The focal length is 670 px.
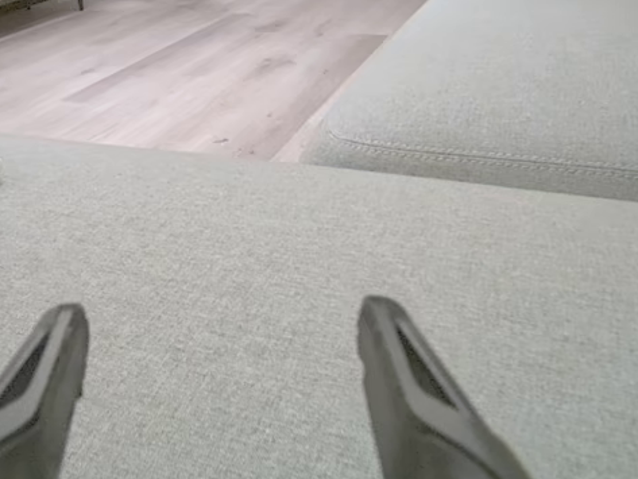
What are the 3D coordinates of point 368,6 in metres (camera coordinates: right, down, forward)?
(0.194, -0.954, 2.839)

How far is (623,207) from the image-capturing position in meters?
0.40

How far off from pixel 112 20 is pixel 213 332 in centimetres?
281.3

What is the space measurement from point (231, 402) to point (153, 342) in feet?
0.16

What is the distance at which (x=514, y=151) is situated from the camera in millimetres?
574

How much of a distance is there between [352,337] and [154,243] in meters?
0.12

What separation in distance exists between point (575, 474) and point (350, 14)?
2673mm

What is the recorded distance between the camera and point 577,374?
25.2 centimetres

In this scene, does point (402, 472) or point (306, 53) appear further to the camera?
point (306, 53)

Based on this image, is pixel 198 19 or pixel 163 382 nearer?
pixel 163 382

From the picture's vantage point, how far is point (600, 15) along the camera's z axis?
0.84 m

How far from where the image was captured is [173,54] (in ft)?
7.37

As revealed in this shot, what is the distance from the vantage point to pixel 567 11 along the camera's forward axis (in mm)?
867

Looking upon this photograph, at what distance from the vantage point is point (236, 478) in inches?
8.16

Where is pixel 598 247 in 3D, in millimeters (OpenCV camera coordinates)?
(132, 4, 343)

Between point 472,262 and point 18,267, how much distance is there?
0.22 meters

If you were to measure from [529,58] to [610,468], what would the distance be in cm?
55.7

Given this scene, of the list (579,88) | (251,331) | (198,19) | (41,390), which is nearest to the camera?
(41,390)

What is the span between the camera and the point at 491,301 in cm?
29.1

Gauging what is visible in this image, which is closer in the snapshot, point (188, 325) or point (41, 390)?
point (41, 390)

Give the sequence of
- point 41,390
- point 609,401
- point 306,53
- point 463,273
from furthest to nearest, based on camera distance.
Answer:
point 306,53 → point 463,273 → point 609,401 → point 41,390

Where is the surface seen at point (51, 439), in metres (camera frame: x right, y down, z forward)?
(-0.034, 0.026, 0.080)

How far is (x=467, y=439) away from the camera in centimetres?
7.9
